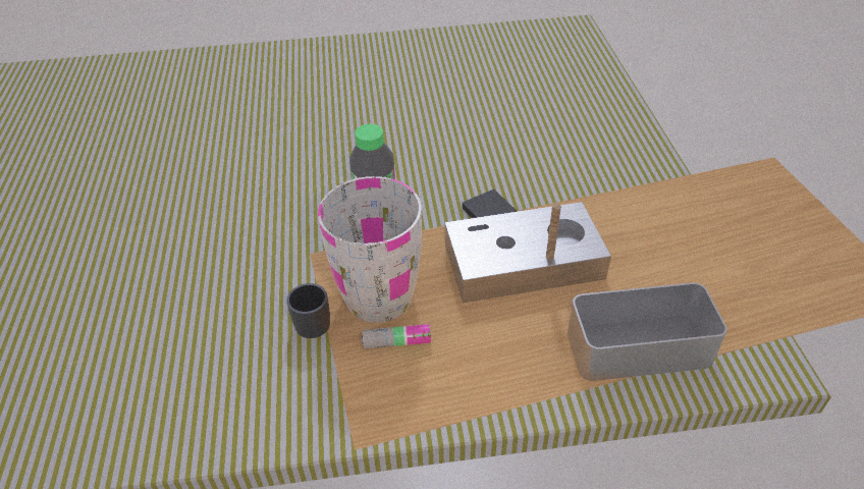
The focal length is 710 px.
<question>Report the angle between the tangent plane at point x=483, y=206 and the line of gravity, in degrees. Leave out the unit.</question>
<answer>90</answer>
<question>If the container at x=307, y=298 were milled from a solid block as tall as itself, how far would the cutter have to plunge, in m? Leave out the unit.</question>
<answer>0.036</answer>
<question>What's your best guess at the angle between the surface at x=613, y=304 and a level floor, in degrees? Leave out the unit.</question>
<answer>90</answer>
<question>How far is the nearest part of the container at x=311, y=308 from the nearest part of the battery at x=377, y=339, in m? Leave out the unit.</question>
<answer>0.036</answer>
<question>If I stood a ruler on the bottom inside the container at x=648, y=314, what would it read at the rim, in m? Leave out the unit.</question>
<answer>0.046</answer>
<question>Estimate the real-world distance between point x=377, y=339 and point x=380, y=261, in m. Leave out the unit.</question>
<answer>0.087</answer>
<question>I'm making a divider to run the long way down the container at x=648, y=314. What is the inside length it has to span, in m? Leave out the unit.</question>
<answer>0.125</answer>
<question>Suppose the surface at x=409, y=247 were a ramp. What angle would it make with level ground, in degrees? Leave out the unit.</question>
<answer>88</answer>
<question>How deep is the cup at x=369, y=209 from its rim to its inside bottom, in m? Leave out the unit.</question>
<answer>0.117</answer>
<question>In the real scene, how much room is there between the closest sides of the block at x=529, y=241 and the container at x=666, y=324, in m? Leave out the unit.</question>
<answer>0.053</answer>
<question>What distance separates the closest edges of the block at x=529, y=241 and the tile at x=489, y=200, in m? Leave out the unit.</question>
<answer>0.014</answer>
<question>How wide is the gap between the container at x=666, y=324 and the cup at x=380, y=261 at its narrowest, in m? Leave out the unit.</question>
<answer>0.149</answer>
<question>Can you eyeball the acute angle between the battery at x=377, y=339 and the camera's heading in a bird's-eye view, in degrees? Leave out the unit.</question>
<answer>85</answer>
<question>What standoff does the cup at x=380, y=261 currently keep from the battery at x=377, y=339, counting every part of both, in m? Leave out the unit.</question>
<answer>0.015</answer>
